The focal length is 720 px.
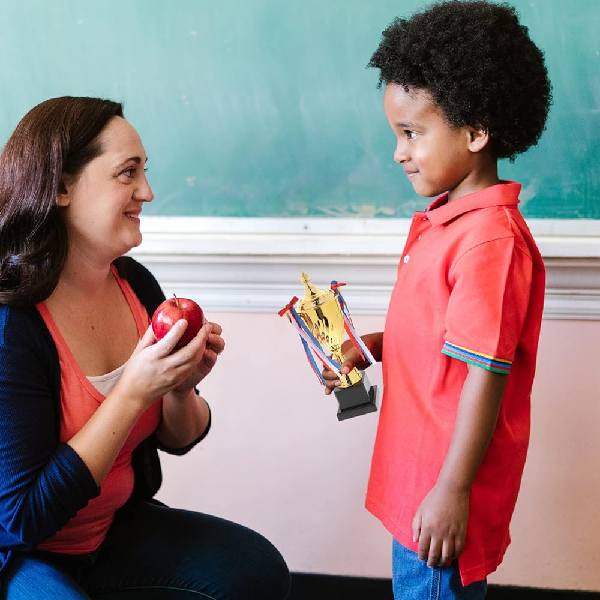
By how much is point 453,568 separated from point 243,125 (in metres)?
0.89

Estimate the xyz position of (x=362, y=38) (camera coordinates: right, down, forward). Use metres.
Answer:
(0.12, -0.49, 1.35)

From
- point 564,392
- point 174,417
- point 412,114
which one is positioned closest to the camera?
point 412,114

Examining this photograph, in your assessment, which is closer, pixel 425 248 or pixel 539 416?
pixel 425 248

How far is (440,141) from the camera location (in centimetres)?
100

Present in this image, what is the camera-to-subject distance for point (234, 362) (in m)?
1.52

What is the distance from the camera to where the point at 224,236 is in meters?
1.46

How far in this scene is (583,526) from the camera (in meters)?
1.49

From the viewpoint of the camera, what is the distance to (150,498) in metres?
1.27

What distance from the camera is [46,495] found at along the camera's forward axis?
3.14 ft

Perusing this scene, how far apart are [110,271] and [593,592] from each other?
1181 millimetres

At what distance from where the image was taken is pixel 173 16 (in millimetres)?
1392

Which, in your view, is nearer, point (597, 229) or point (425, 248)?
point (425, 248)

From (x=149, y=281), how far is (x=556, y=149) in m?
0.80

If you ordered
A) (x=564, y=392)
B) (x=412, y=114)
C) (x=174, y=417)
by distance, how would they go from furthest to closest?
1. (x=564, y=392)
2. (x=174, y=417)
3. (x=412, y=114)

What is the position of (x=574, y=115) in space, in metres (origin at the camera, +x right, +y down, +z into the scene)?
(0.51, -0.34, 1.33)

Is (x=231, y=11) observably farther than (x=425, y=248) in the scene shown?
Yes

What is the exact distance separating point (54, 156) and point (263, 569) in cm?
73

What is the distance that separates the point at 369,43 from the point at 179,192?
48cm

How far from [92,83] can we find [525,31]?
0.85 metres

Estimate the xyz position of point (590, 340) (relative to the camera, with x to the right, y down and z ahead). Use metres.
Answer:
(0.57, 0.08, 1.40)

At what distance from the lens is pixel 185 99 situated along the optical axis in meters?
1.42

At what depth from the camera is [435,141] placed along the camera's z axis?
1.00m
